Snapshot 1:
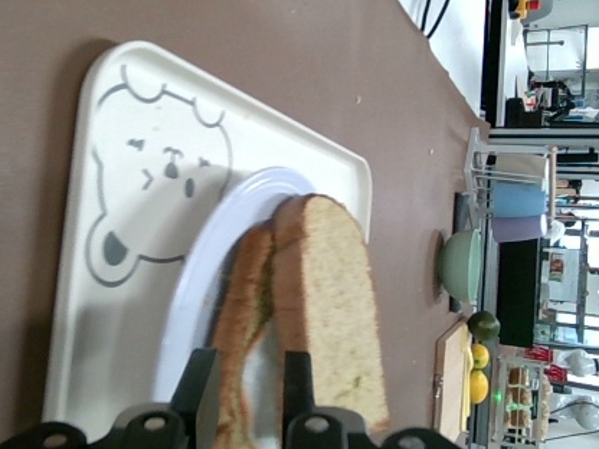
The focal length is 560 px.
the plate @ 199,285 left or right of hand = Left.
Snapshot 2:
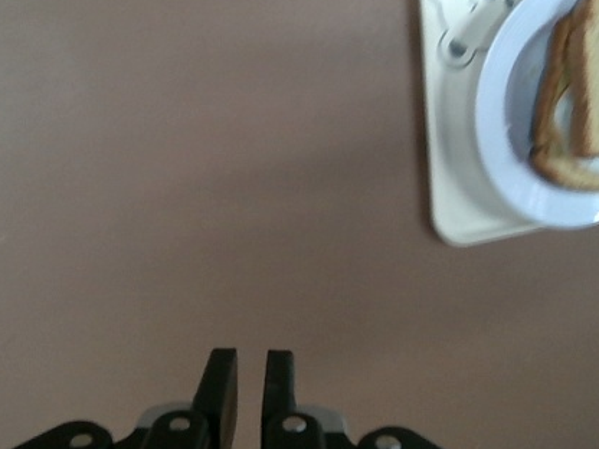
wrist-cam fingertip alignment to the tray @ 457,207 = 16.4 centimetres right / 1.8 centimetres up.
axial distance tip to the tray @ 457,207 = 34.3 centimetres.
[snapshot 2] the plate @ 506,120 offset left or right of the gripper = 20.1 centimetres right.
